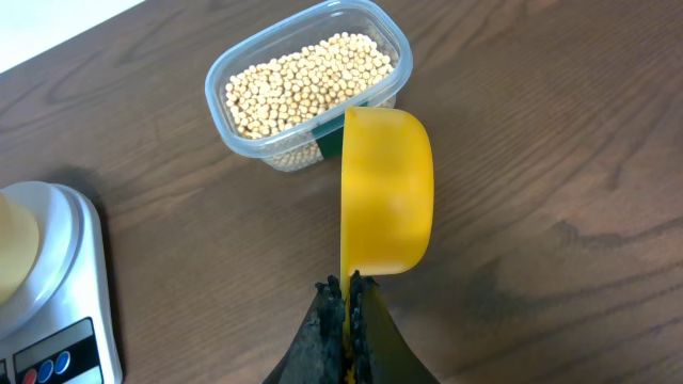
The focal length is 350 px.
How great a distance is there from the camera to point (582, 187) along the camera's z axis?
0.852 ft

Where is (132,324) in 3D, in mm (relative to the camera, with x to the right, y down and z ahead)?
(-169, 111, 283)

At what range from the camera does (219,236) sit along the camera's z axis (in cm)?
30.3

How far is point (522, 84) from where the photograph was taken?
1.015 ft

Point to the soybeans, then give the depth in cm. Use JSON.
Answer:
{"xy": [304, 79], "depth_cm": 29.0}

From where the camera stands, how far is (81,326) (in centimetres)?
26.9

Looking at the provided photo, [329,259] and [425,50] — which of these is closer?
[329,259]

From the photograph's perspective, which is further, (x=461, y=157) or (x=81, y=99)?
(x=81, y=99)

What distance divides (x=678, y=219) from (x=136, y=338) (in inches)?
16.24

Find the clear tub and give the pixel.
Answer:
(397,43)

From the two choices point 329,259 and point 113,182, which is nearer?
point 329,259

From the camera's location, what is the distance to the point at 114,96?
0.416 meters

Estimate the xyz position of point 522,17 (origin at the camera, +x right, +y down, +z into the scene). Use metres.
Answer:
(0.184, -0.173, 0.343)

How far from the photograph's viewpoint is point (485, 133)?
0.969 feet

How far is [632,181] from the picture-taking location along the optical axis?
254mm

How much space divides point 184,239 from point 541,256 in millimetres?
290

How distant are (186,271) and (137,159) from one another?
147 millimetres

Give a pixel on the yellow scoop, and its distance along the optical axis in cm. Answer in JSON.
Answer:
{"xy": [386, 192], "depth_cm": 10.2}

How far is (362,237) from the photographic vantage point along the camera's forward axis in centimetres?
10.2
